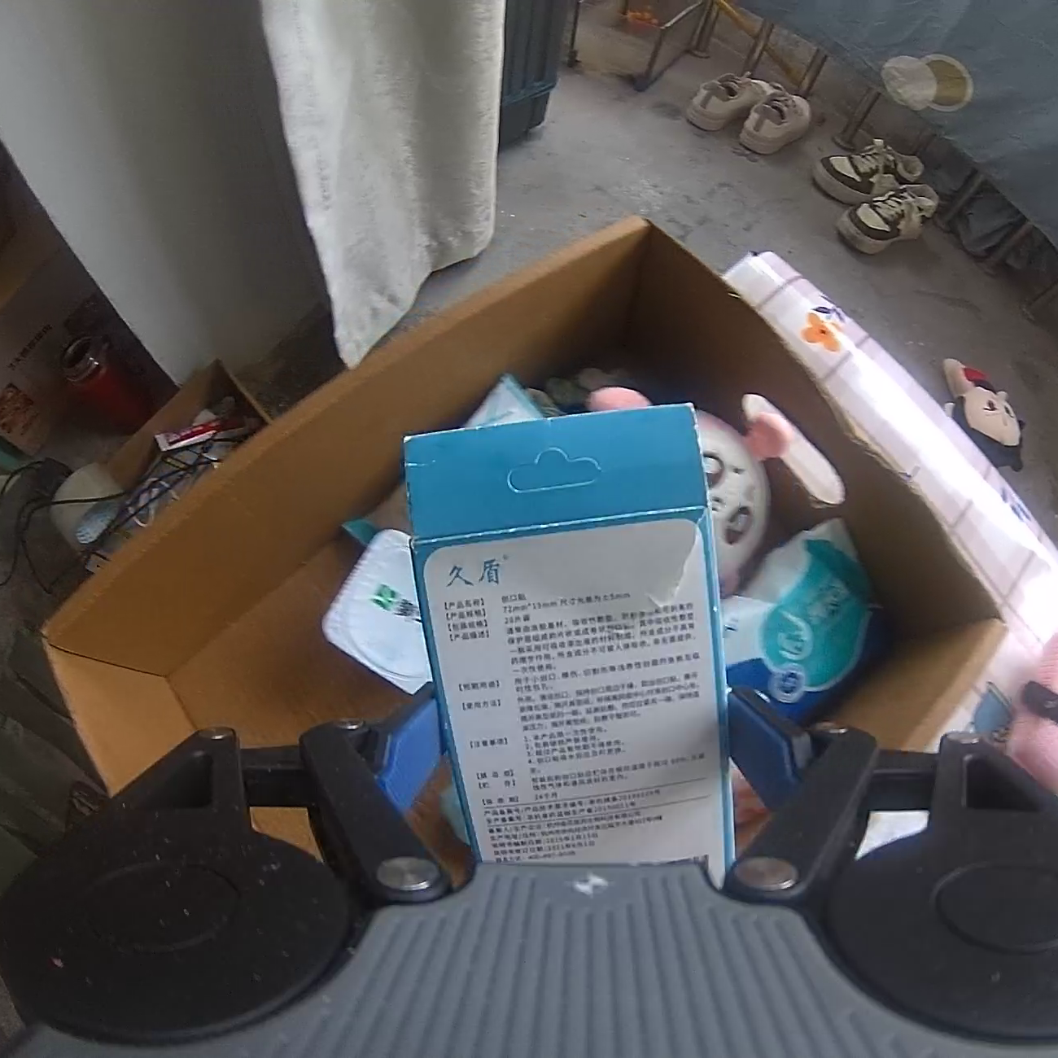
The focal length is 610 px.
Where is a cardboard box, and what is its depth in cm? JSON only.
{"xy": [176, 570], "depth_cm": 23.8}
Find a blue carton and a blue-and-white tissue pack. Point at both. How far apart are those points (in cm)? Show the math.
Blue carton: at (574, 619), depth ≈ 12.5 cm
Blue-and-white tissue pack: at (810, 627), depth ≈ 29.9 cm
Gap across the image ≈ 12.2 cm
Depth gap = 29.9 - 12.5 = 17.4 cm
Total distance = √(gap across the image² + depth gap²) = √(12.2² + 17.4²) = 21.3 cm
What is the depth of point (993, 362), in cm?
100.4
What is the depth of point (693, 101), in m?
1.021
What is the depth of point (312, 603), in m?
0.325
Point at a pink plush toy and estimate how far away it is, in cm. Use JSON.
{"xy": [733, 489], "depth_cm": 29.3}
